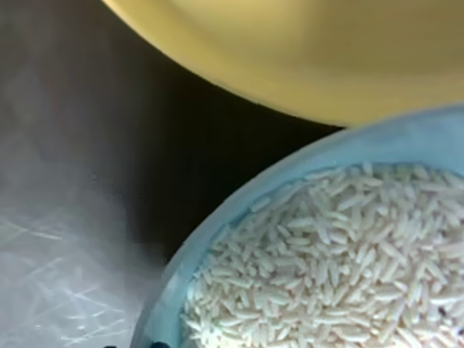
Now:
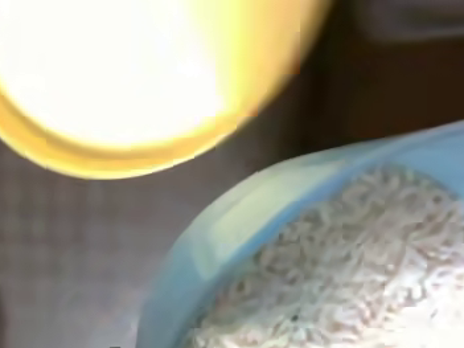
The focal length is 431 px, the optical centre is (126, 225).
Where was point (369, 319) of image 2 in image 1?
moved
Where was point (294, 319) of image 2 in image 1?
moved
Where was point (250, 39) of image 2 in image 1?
out of view
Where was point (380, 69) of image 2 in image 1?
out of view
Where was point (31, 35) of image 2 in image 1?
out of view
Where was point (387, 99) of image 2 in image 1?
out of view
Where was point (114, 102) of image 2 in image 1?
out of view
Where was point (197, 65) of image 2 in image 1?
out of view
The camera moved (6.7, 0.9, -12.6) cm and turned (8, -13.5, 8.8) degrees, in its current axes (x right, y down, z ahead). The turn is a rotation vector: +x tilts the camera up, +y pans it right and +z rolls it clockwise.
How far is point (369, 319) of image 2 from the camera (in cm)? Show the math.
Match in image 1: it moved, so can't triangulate
Estimated depth ≈ 11.0 cm
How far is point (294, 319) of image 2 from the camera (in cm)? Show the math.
Match in image 1: it moved, so can't triangulate
Estimated depth ≈ 11.1 cm
